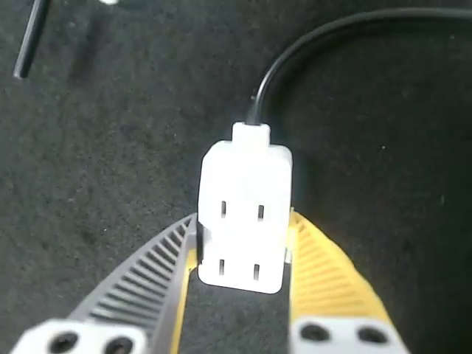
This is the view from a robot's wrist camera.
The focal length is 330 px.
**Question:** Looking at the picture, what's the actual width of the white outlet block (inches)? Round it.
**Answer:** 1 inch

**Question:** longest dimension the white outlet block
a: 1 inch
b: 2 inches
**Answer:** b

**Question:** What's the camera depth reading for the black lead?
a: 9 inches
b: 1 inch
c: 4 inches
d: 2 inches
**Answer:** c

**Question:** Estimate the distance between the camera and the white outlet block.
a: 6 inches
b: 4 inches
**Answer:** b

